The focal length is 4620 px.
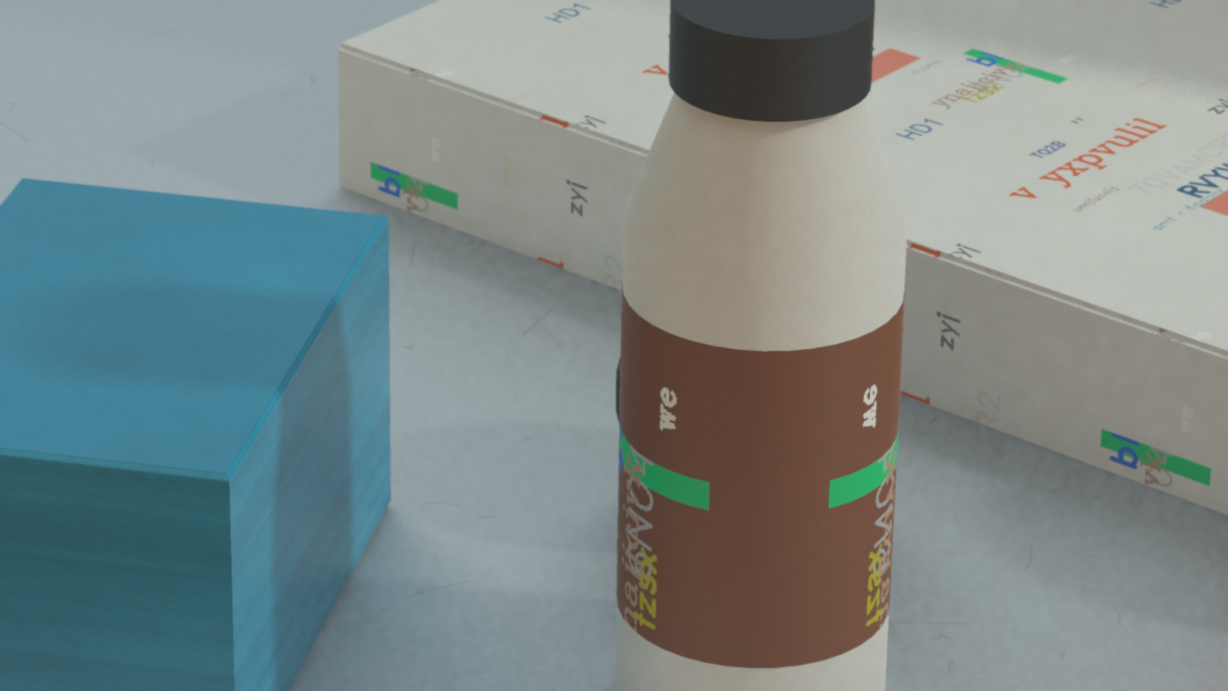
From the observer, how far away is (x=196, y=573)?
681mm

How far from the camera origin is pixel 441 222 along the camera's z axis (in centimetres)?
87.8

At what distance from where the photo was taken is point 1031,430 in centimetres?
80.1

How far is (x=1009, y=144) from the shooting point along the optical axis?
0.843 m

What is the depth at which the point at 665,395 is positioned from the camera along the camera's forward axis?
0.688 m

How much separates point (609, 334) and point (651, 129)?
40mm

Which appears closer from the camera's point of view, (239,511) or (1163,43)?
(239,511)

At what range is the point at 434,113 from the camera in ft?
2.852

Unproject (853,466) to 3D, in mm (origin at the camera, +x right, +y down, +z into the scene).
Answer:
(36, 18, 692)

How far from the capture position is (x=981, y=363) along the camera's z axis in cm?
80.3

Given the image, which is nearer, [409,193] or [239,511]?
[239,511]

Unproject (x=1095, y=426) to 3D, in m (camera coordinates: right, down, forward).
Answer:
(0.083, 0.014, 0.791)

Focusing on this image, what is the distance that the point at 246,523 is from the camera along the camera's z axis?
2.248 feet

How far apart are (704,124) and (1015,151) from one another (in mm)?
177

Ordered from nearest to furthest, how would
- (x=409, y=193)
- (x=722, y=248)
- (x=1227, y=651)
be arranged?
(x=722, y=248) → (x=1227, y=651) → (x=409, y=193)

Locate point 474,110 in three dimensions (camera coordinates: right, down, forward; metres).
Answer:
(-0.026, -0.044, 0.862)

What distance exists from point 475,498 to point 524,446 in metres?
0.021

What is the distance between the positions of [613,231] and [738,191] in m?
0.178

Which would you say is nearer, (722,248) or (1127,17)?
(722,248)

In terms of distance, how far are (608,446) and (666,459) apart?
106 millimetres

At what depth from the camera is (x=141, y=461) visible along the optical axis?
0.676 m

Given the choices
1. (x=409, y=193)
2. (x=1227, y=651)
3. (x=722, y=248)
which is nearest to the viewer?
(x=722, y=248)
